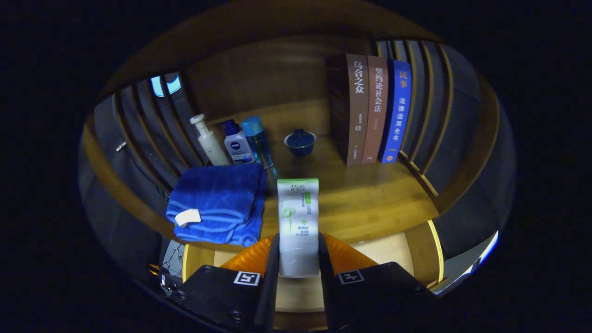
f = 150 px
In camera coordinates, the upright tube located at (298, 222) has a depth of 12.5cm.
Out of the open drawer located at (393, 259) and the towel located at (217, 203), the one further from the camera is the open drawer.
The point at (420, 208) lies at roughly 21.0cm from the camera.
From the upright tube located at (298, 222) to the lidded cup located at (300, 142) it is 24.3cm.
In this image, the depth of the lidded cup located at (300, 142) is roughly 33.2cm.
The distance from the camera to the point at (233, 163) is 36.9cm.
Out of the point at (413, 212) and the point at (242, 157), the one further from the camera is the point at (242, 157).
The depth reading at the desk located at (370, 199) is 25.3cm.
